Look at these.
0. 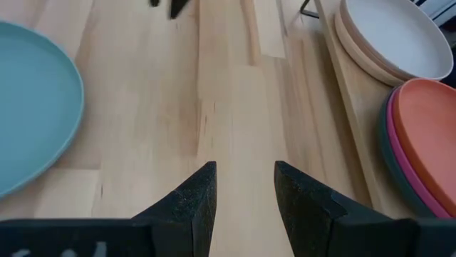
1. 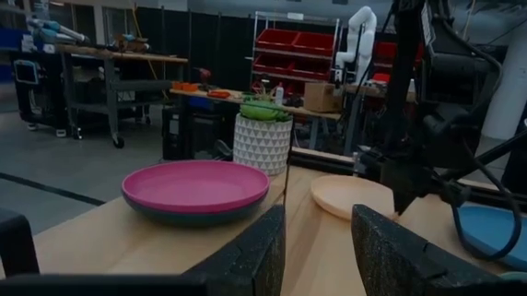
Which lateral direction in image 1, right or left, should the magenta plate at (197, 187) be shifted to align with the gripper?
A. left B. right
B
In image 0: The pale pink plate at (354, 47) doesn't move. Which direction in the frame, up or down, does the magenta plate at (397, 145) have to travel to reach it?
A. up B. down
A
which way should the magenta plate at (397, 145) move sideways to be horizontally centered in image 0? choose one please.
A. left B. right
A
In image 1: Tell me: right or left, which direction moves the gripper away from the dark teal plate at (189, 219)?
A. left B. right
B
